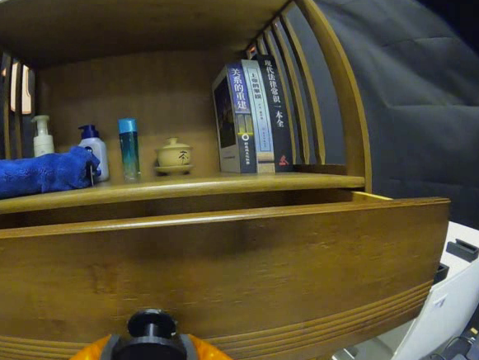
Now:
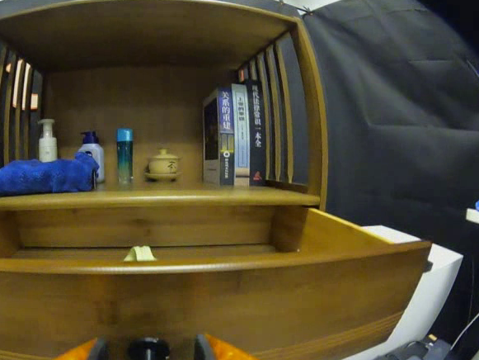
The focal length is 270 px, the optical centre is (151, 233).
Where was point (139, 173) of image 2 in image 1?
[147, 168]
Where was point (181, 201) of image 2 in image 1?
[195, 190]
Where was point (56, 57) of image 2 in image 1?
[46, 50]
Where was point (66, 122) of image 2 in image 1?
[63, 119]
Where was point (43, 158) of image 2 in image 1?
[39, 157]
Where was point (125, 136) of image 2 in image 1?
[128, 127]
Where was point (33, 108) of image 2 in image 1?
[25, 106]
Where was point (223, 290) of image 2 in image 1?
moved
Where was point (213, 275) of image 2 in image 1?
moved
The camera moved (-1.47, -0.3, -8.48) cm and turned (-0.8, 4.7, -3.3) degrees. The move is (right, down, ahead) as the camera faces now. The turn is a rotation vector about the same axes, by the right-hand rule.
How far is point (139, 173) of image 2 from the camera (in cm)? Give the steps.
In image 1: (147, 168)
Lens distortion: too large to triangulate
Depth ≈ 70.7 cm
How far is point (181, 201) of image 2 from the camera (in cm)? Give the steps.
In image 1: (195, 190)
Lens distortion: too large to triangulate
Depth ≈ 35.7 cm
